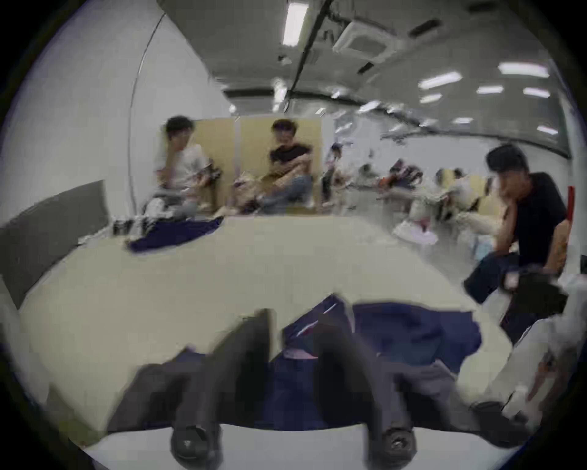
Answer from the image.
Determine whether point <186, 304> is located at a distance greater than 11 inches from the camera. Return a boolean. true
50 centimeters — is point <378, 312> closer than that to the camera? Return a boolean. true
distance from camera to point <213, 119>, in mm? 1589 millimeters
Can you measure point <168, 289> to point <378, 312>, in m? 0.570 meters
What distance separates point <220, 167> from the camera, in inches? 71.1 inches
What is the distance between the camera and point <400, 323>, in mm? 317 millimeters
